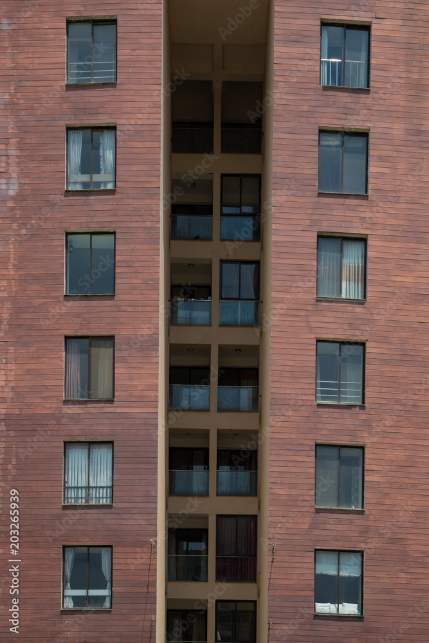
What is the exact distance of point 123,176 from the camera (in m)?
30.4

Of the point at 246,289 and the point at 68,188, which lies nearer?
the point at 68,188

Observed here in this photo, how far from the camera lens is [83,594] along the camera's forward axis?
1136 inches

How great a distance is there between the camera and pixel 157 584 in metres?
29.1

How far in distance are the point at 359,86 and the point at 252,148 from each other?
6.71 m

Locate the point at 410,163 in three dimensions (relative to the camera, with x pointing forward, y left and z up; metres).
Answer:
(31.06, -6.64, 5.34)

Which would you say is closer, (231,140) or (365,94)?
(365,94)

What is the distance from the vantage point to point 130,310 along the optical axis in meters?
29.9

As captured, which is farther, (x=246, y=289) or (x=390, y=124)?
(x=246, y=289)

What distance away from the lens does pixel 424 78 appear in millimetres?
31344

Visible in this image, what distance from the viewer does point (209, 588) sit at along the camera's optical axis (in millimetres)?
34469

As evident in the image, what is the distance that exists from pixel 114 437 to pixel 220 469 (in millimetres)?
8406

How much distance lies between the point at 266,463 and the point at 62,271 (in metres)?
9.33

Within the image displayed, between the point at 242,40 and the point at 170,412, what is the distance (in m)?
14.6

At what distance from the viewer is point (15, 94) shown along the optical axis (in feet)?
101

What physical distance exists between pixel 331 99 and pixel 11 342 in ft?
44.2

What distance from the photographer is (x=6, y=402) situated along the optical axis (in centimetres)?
2964

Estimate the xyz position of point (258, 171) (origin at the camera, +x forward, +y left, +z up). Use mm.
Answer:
(36844, -1781, 6028)

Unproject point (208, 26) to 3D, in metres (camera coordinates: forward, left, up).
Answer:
(34.47, 0.24, 11.10)

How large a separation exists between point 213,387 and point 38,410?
27.2 feet

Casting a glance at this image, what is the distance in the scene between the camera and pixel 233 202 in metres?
37.4
